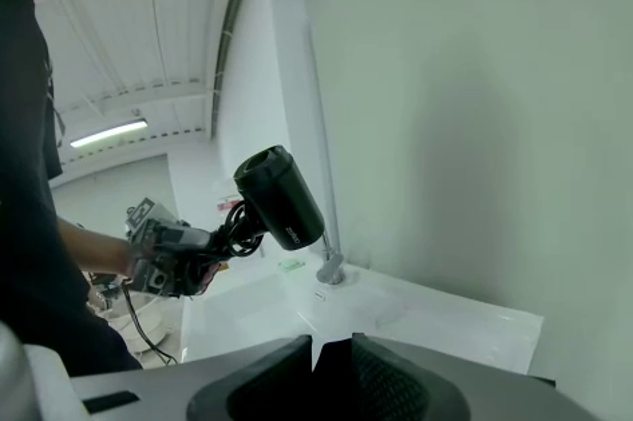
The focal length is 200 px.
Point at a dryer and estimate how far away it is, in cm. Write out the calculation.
Pixel: (283, 198)
Opposite edges: (254, 213), (307, 187)
Apparent size = √((307 - 254)² + (213 - 187)²) = 59 px
True size ≈ 7.7 cm
Distance from the camera = focal length · true size / apparent size = 200 · 7.7 / 59 = 26.1 cm
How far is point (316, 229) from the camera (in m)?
0.28
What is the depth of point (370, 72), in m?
0.53
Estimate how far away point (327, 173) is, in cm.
82.8
